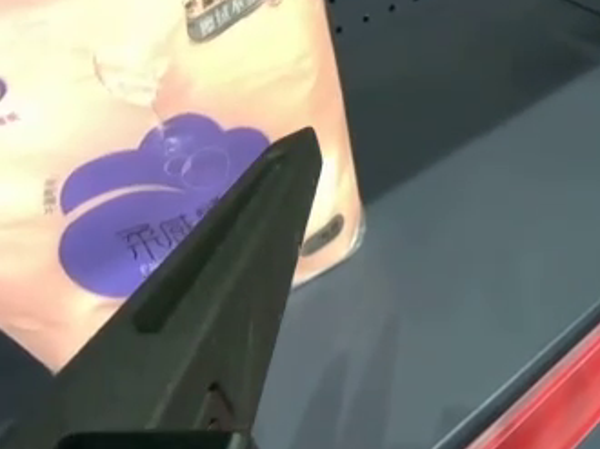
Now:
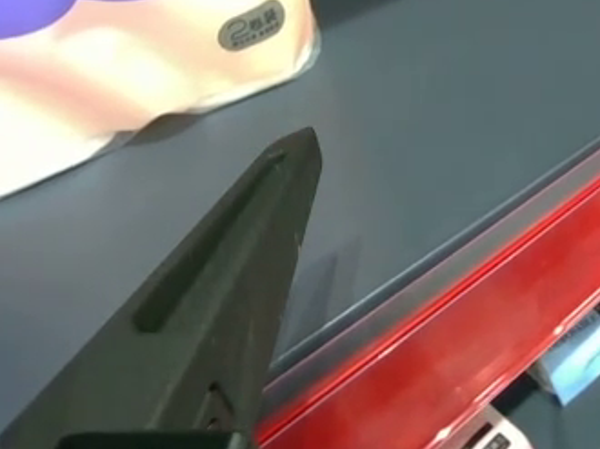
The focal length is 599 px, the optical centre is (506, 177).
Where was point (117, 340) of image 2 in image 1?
on the gripper
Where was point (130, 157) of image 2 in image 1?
hidden
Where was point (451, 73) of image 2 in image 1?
[469, 252]
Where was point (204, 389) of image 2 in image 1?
on the gripper
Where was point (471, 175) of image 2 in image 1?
[487, 354]
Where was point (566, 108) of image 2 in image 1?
[556, 290]
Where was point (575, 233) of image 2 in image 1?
[562, 395]
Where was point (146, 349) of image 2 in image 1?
on the gripper
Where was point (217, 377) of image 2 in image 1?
on the gripper
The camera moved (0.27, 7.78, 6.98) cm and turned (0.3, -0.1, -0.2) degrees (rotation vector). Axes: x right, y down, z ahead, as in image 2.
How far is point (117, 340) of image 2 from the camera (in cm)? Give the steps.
In image 1: it moves with the camera, so can't triangulate
Depth by eye: about 7.6 cm
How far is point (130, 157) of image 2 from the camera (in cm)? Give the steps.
In image 1: hidden, so can't triangulate
Depth by eye: about 19.4 cm
